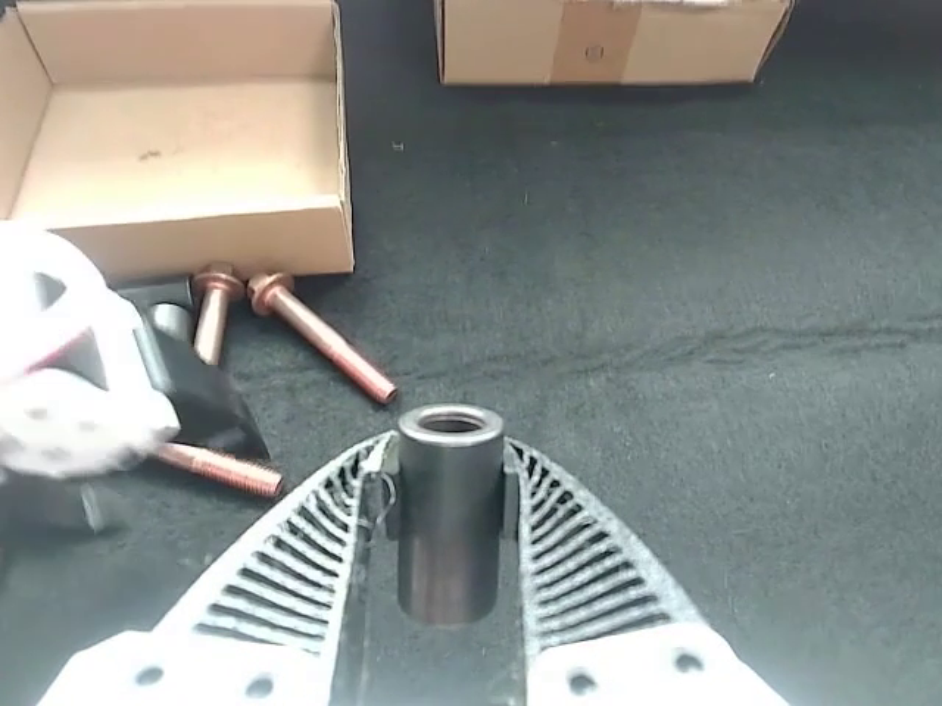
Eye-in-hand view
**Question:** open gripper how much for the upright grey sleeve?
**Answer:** 2.0 cm

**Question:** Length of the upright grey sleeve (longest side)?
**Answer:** 4.0 cm

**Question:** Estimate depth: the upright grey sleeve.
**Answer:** 11.8 cm

